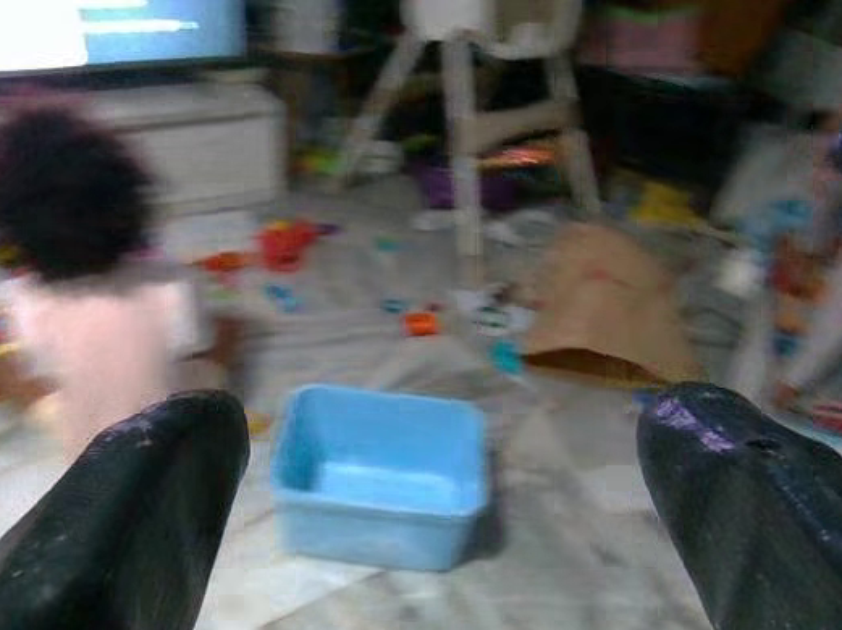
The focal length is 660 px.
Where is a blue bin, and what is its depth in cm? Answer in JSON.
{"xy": [378, 517], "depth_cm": 91.2}
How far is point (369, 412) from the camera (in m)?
1.08
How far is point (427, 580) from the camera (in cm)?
99.4
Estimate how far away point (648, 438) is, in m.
0.10
